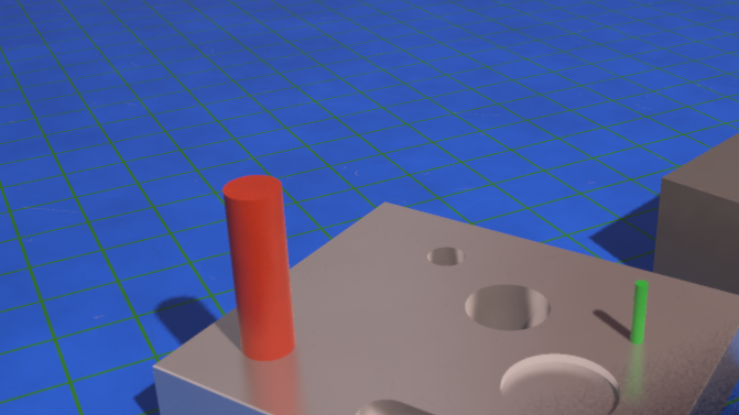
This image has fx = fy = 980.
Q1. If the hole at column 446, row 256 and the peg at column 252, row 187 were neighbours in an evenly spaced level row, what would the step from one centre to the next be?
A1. Approx. 8.4 cm

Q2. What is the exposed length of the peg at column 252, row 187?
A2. Approx. 5.9 cm

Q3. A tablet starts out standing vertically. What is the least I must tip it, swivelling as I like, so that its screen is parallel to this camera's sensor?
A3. Approx. 27 degrees

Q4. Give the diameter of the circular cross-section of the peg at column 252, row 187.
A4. Approx. 1.8 cm

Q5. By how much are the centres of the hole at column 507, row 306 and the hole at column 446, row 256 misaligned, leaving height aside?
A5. Approx. 4.2 cm

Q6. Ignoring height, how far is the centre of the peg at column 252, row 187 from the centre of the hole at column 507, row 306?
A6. Approx. 8.5 cm

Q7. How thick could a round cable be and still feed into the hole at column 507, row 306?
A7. Approx. 3.0 cm

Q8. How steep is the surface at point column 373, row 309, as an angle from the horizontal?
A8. Approx. 0 degrees

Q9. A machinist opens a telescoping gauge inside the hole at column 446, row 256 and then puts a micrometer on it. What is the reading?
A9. Approx. 1.5 cm

